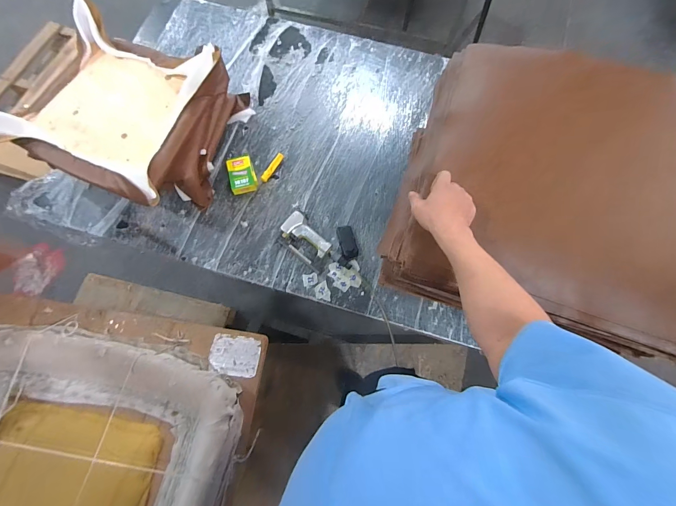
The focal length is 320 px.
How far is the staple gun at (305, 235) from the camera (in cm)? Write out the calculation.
Edges: (285, 220), (329, 263)
Actual size ≈ 19.6 cm
Size in pixels = √((329 − 285)² + (263 − 220)²) = 62 px
Distance = focal length × actual size ÷ size in pixels = 320 × 19.6 ÷ 62 = 101.2 cm
